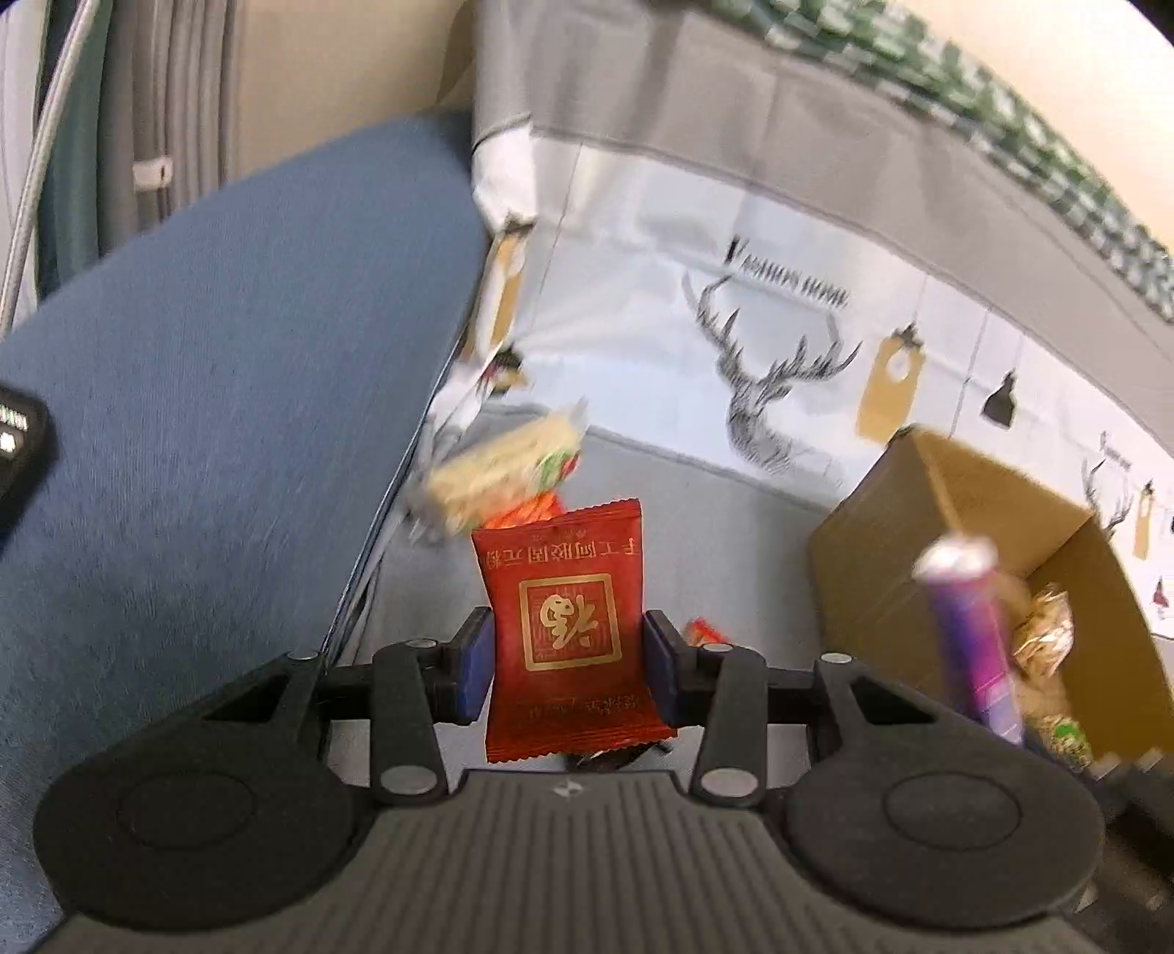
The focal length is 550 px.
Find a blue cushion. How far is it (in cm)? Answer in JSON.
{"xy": [238, 376], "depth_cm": 15.4}
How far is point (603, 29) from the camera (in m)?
0.36
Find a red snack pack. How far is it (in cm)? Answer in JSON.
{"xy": [564, 581], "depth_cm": 15.2}
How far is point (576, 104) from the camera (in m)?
0.41
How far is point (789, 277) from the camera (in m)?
0.47
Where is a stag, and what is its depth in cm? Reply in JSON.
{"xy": [768, 448], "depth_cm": 47.3}
